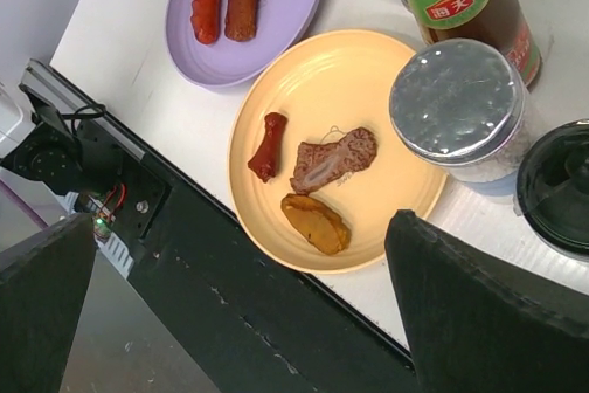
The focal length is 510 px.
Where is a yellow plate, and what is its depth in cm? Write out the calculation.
Position in the image: (325, 85)
Endpoints: (301, 43), (360, 267)
Size in pixels = √((360 - 301)² + (267 - 43)²) = 232 px
Actual size ≈ 19.6 cm
Depth = focal length · actual size / size in pixels = 510 · 19.6 / 232 = 43.1 cm
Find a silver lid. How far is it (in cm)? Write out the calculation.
Position in the image: (456, 98)
Endpoints: (409, 148), (502, 55)
Size in pixels = √((502 - 409)² + (148 - 55)²) = 132 px
Actual size ≈ 5.6 cm
Depth = focal length · actual size / size in pixels = 510 · 5.6 / 132 = 21.6 cm
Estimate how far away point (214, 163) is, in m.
0.514
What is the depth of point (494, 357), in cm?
8.6
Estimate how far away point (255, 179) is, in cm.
45.8
